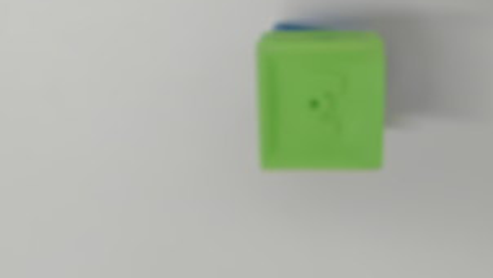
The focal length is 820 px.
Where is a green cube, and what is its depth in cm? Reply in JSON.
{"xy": [322, 77], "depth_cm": 35.5}
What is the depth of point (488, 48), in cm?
45.1
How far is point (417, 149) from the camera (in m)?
0.467
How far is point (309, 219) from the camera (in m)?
0.479
